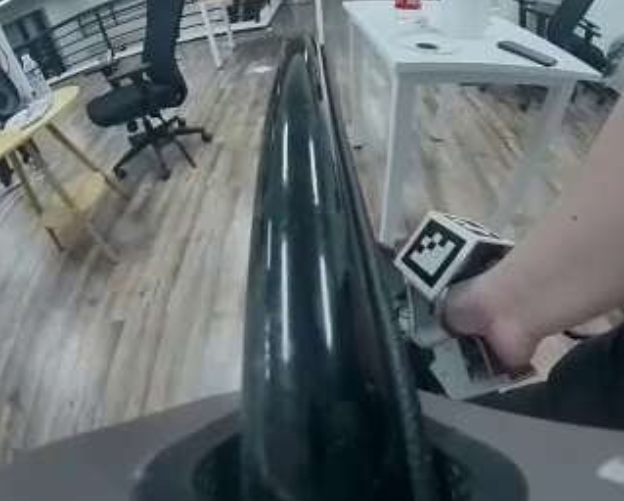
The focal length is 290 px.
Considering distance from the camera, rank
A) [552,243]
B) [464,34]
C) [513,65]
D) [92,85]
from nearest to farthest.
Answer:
[552,243], [513,65], [464,34], [92,85]

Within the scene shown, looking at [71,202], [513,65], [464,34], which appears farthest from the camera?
[71,202]

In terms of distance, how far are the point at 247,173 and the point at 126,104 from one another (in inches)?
30.22

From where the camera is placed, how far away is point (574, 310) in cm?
16.4

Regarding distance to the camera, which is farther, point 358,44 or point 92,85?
point 92,85

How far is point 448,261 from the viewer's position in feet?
0.748

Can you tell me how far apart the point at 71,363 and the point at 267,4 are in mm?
5876

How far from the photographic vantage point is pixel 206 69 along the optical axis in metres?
2.768

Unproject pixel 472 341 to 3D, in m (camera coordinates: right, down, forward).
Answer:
(0.131, 0.076, 0.219)

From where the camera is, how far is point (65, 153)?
81.81 inches

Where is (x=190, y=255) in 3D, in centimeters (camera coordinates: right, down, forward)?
(-53.7, 2.4, 126.0)

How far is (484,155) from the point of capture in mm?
1441

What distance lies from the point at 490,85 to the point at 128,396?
2.982 metres

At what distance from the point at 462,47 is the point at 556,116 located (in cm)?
36.1

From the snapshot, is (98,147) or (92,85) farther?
(92,85)

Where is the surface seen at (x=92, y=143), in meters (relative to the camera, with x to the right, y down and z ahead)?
(-1.857, -0.881, 2.091)

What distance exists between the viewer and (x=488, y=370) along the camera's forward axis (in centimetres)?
20.4

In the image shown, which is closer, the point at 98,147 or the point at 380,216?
the point at 380,216

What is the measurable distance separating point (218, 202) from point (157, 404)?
952 mm

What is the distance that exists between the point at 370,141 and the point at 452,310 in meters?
1.590

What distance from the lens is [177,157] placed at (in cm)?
175.2

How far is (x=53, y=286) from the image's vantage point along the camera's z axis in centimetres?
122.2

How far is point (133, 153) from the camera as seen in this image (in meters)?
1.667
